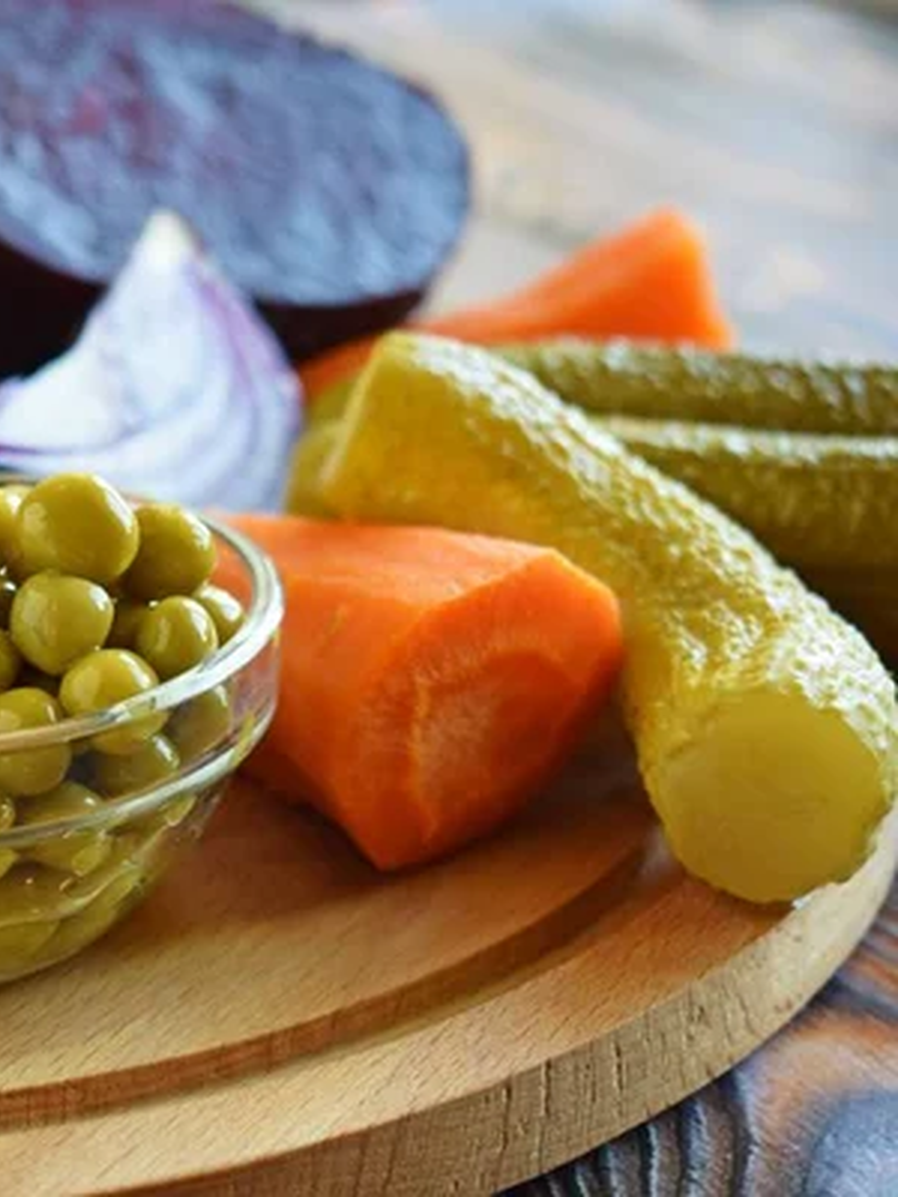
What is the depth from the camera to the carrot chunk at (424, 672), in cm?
38.1
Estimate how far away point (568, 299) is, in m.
0.484
